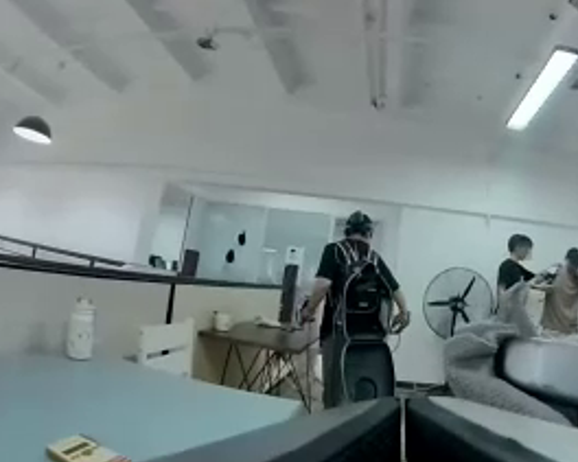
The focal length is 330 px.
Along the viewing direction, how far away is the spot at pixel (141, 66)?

455.4 centimetres

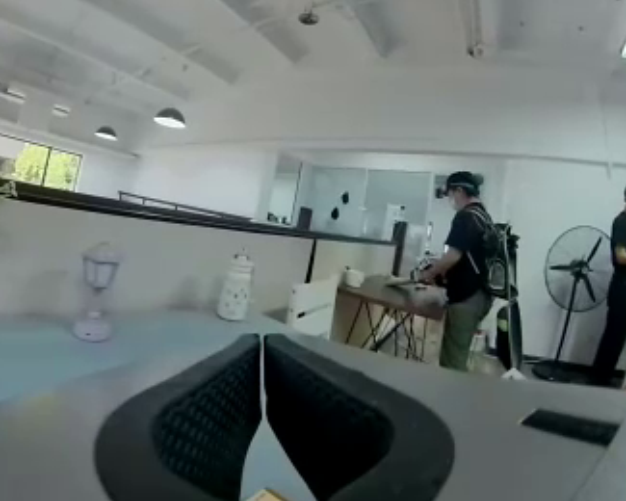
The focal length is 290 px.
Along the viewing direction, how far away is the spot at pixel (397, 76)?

353.9 centimetres

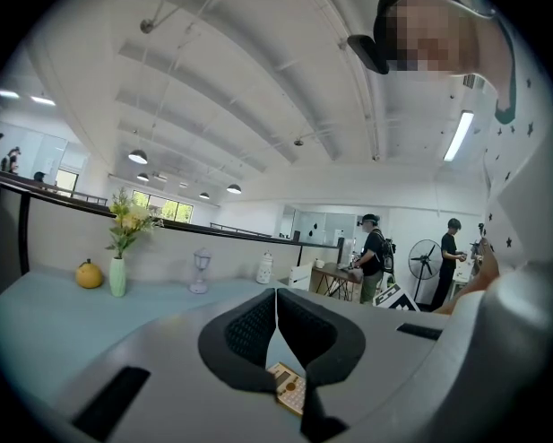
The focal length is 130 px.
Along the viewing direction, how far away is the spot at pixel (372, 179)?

308.1 centimetres

